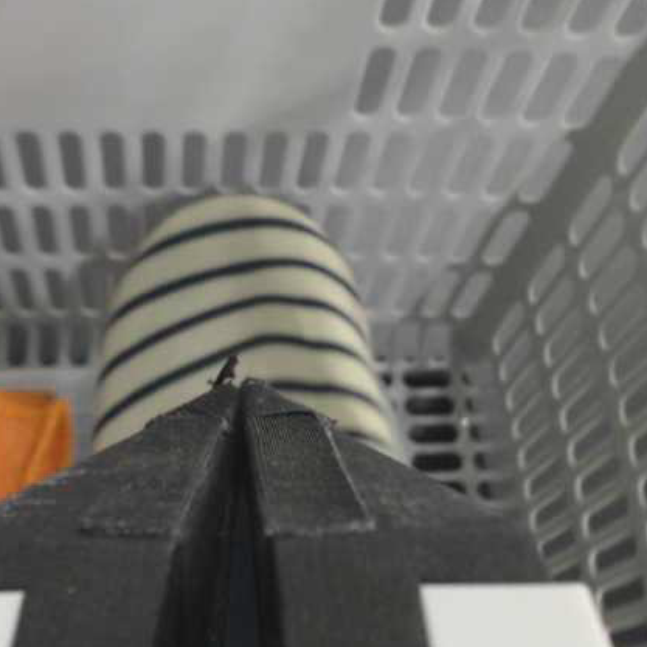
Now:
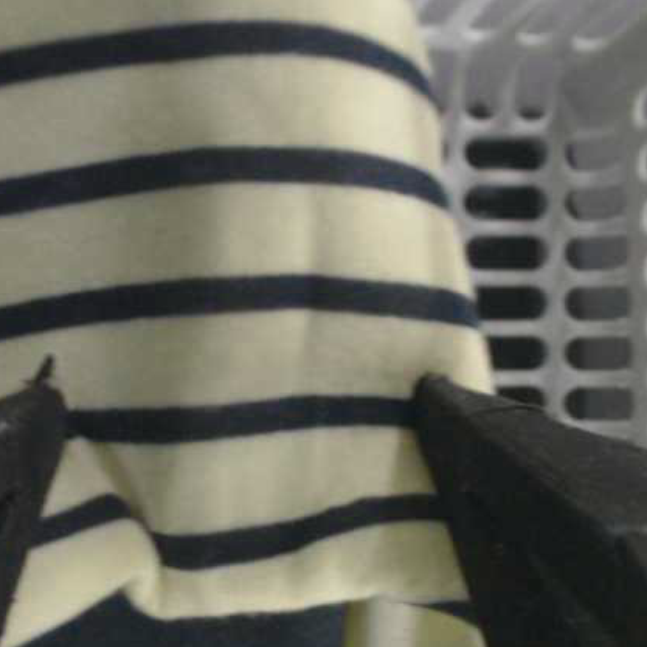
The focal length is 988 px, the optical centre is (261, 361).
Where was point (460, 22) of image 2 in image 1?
[388, 305]
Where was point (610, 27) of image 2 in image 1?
[472, 304]
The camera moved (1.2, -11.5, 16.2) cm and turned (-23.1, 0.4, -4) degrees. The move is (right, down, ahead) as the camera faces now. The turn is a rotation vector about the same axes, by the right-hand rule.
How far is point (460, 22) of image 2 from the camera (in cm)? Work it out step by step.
Match in image 1: (388, 305)
Lens distortion: small
With the camera's turn undone = (388, 305) rotated by (23.1, -0.4, 4) degrees = (414, -117)
Disparity in y = -117 - 22 = -139 px
Pixels from centre = -117 - 361 = -478 px
Depth = (focal length × move down - pixels from centre × move ahead) / disparity = (988 × (-11.5) - (-478) × 16.2) / (-139) = (-11362 - (-7743.6)) / (-139) = -3618.4 / (-139) = 26.0 cm
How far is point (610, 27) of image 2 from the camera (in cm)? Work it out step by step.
Match in image 1: (472, 304)
Lens distortion: small
With the camera's turn undone = (472, 304) rotated by (23.1, -0.4, 4) degrees = (507, -111)
Disparity in y = -111 - 27 = -138 px
Pixels from centre = -111 - 361 = -472 px
Depth = (focal length × move down - pixels from centre × move ahead) / disparity = (988 × (-11.5) - (-472) × 16.2) / (-138) = (-11362 - (-7646.4)) / (-138) = -3715.6 / (-138) = 26.9 cm
